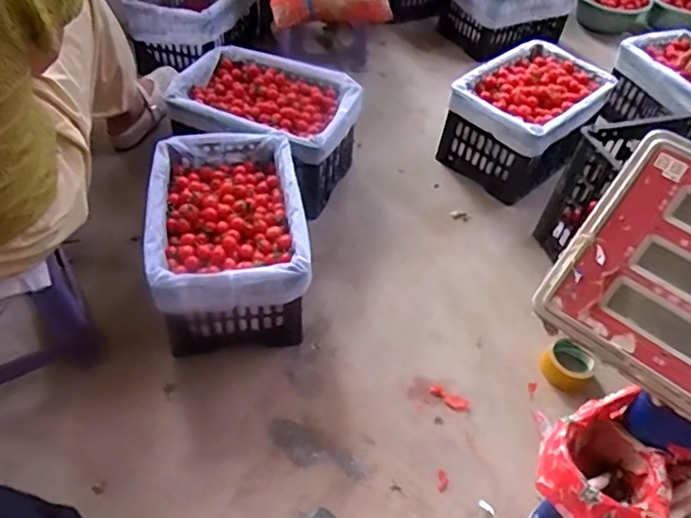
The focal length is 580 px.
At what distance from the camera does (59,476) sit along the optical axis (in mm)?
835

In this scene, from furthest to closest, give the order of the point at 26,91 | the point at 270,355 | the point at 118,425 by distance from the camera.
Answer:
1. the point at 270,355
2. the point at 118,425
3. the point at 26,91

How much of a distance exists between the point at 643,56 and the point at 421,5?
0.628 metres

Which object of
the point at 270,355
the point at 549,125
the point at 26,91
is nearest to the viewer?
the point at 26,91

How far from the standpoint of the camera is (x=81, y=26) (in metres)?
0.832

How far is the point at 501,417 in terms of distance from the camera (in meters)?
0.951

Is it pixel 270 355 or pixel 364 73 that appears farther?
pixel 364 73

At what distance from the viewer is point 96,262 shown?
1.093 metres

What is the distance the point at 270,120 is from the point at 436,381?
595mm

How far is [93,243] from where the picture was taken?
108.9 cm

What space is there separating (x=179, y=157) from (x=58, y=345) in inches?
15.13

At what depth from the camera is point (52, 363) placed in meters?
0.920

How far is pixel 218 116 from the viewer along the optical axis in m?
1.113

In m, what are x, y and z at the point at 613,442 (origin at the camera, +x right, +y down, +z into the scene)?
(0.213, 0.146, 0.461)

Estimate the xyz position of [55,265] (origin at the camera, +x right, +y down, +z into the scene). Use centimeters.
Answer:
(-43.8, 0.9, 87.7)

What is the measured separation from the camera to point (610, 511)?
405 mm

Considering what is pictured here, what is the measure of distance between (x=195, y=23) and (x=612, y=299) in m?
1.253

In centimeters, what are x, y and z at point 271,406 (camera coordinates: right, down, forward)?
(-12.2, 24.2, 95.0)

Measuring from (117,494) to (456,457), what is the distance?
51.0 centimetres

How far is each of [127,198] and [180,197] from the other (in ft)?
0.621

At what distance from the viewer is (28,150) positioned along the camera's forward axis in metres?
0.626

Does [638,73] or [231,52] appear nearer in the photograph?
[231,52]

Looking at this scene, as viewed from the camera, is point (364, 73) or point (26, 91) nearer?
point (26, 91)
